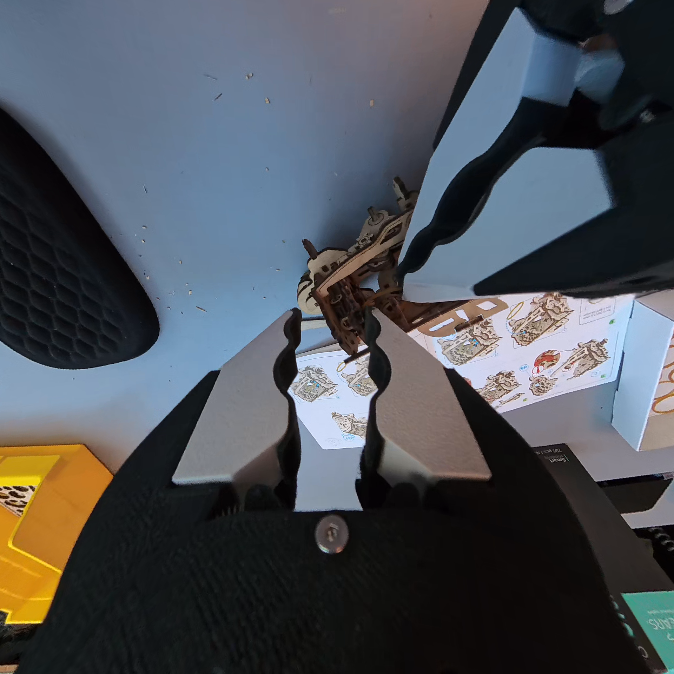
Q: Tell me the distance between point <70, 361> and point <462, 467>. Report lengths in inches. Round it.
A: About 12 in
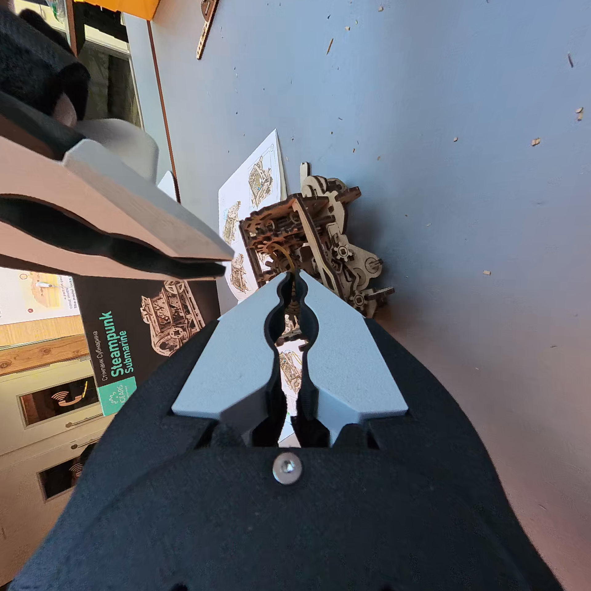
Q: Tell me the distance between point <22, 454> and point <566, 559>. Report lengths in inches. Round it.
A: About 209 in
